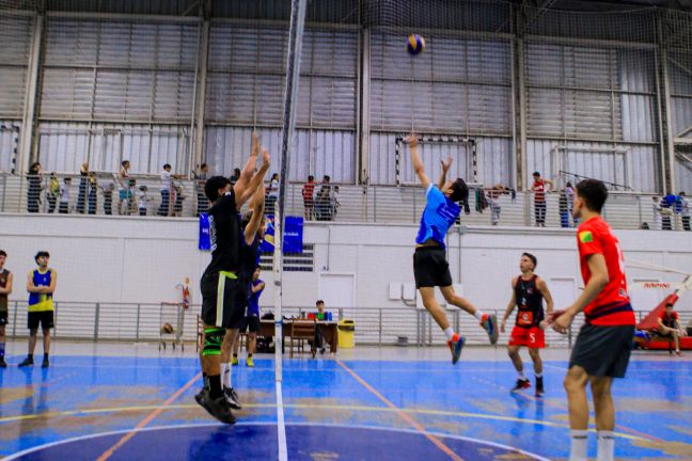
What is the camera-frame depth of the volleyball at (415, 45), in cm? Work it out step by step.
Edges: (415, 33), (415, 55)
Physical size across the view ≈ 34.0 cm
Size in pixels = 55 - 33 = 22 px
Focal length ≈ 590 px
Distance = focal length · physical size / size in pixels = 590 · 34.0 / 22 = 911.8 cm
